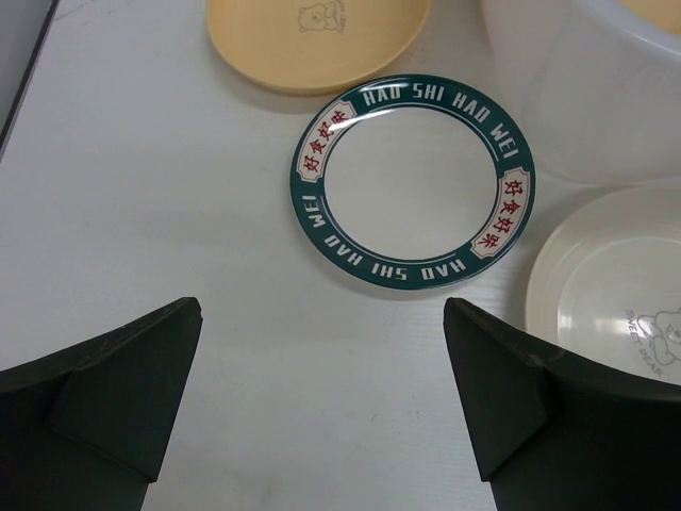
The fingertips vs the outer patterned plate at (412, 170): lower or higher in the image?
lower

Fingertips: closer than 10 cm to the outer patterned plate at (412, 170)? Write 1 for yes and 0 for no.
0

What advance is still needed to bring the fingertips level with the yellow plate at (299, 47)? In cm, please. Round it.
30 cm

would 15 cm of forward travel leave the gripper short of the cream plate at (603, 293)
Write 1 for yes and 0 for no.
0

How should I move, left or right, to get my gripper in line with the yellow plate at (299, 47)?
left

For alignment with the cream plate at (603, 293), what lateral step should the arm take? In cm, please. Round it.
right: 19 cm

